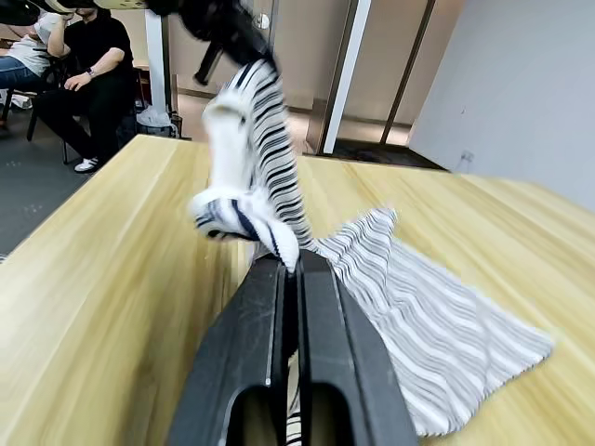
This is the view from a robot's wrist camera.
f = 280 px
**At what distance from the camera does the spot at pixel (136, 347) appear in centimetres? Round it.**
23 cm

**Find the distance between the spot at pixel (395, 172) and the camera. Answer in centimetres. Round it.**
72 cm

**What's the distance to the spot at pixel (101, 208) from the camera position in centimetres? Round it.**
38 cm

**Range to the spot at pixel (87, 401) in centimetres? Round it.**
19 cm

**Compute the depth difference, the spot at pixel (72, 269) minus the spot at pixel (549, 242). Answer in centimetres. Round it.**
-23 cm

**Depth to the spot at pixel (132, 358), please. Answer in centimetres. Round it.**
22 cm

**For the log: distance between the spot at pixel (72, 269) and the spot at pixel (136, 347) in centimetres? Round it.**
13 cm

